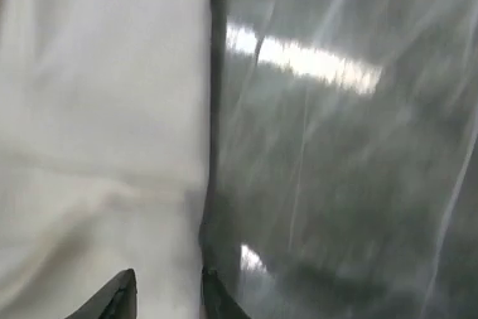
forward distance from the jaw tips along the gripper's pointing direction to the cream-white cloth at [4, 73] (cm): 10
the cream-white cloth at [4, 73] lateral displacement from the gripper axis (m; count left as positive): +0.07
